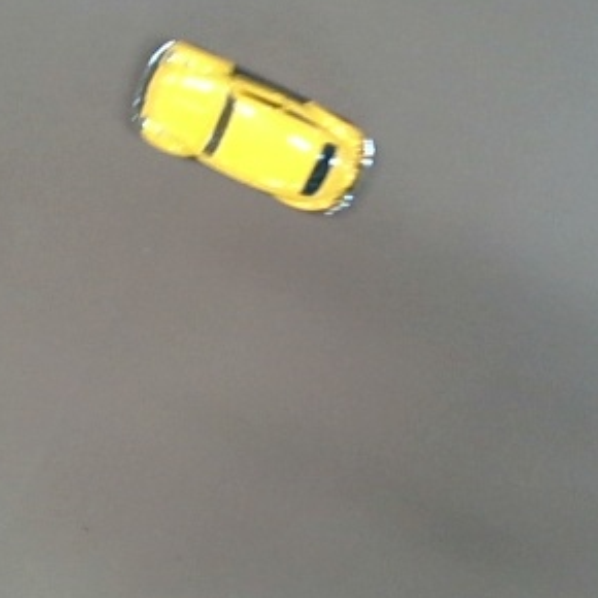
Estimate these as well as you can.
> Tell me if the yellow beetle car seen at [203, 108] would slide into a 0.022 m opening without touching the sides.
no
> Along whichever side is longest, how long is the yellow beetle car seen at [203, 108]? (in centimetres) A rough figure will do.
11 cm
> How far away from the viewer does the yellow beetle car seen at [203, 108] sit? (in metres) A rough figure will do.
0.36 m
